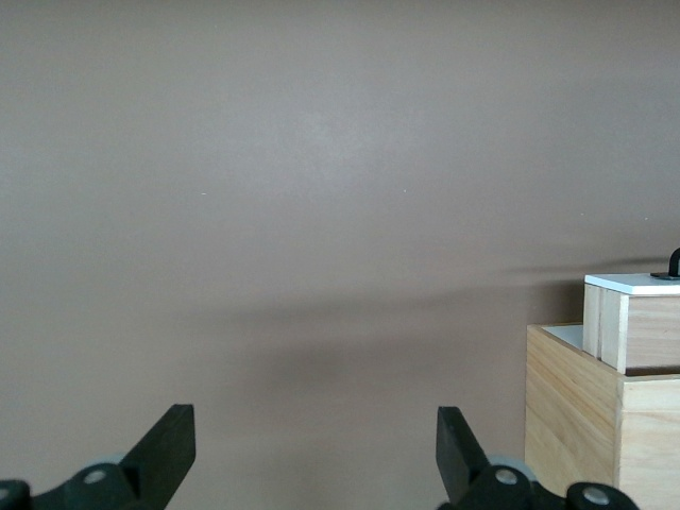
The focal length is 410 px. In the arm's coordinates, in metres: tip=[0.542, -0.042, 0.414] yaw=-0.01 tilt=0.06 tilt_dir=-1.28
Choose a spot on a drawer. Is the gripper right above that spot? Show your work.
Drawer: at (636, 319)
Where the gripper would land: (330, 259)
Offset right in the picture ≈ 0.320 m
Offset up in the picture ≈ -0.043 m
Picture right, in the arm's axes = (cos(yaw), sin(yaw)) = (cos(-0.01), sin(-0.01)) = (1.000, -0.010)
Picture up, in the arm's axes = (-sin(yaw), cos(yaw)) = (0.010, 1.000)
Move = offset right × picture right + offset up × picture up = 0.320 × (1.000, -0.010) + (-0.043) × (0.010, 1.000) = (0.320, -0.046) m
New position = tip + move = (0.542, -0.042) + (0.320, -0.046) = (0.862, -0.088) m
Length of the move = √(0.320² + (-0.046)²) = 0.323 m
Lined up (within 0.02 m)? 0.323 ≥ 0.02, so no
